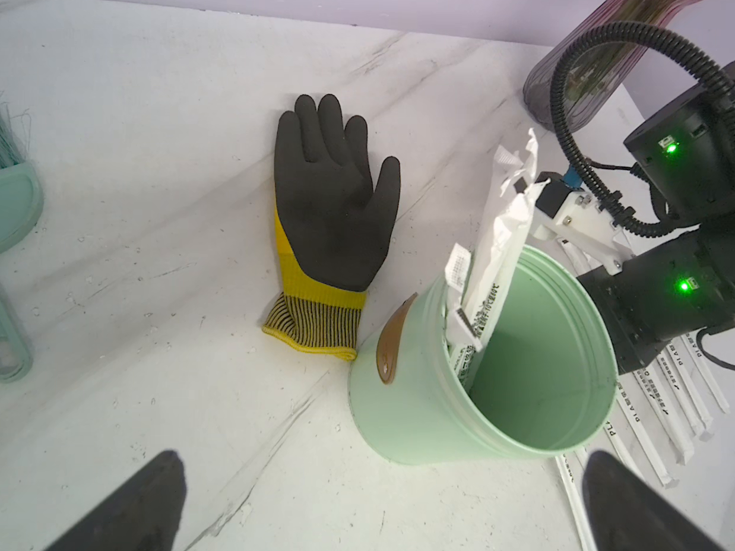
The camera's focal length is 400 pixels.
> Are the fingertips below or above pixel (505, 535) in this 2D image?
In the 2D image, the fingertips are above pixel (505, 535).
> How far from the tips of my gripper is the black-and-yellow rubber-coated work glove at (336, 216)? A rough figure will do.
It measures 11 in.
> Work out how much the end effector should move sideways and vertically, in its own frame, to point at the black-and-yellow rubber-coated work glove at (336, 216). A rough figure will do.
You'd move 2 in left and 2 in down.
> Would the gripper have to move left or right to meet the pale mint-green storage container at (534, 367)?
I'm going with right.
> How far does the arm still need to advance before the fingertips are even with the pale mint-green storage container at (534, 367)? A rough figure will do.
That'd be 5 in.
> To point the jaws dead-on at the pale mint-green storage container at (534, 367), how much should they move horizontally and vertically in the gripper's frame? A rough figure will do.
The gripper should go 4 in right and 4 in down.
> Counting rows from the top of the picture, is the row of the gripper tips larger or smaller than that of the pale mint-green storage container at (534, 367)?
The row number is larger for the gripper tips.
